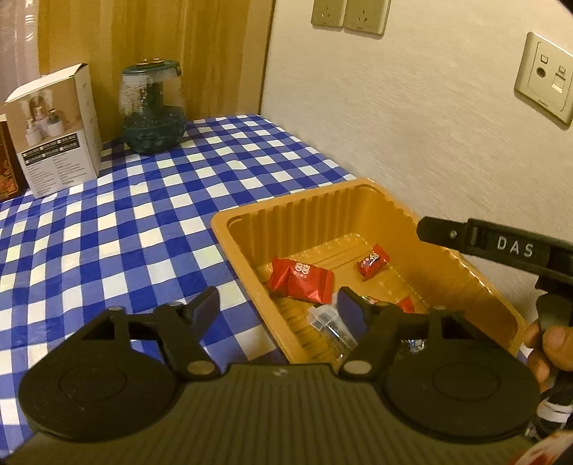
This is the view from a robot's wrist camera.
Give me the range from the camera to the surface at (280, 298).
25.6 cm.

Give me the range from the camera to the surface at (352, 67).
38.2 cm.

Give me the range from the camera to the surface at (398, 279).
28.9 cm.

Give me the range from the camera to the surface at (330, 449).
3.5 cm.

